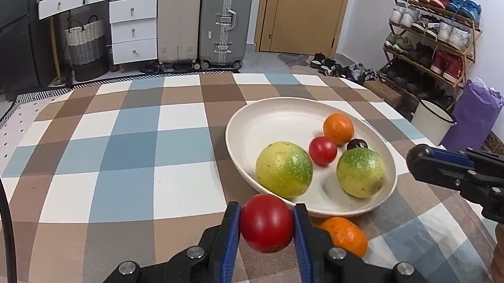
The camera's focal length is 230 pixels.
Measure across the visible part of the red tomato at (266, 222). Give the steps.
True span ≈ 3.1 cm
Edges: (266, 194), (266, 253)
Span in pixels = 253 − 194 = 59 px
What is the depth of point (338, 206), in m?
0.28
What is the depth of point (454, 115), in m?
1.34
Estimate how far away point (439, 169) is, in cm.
14.8
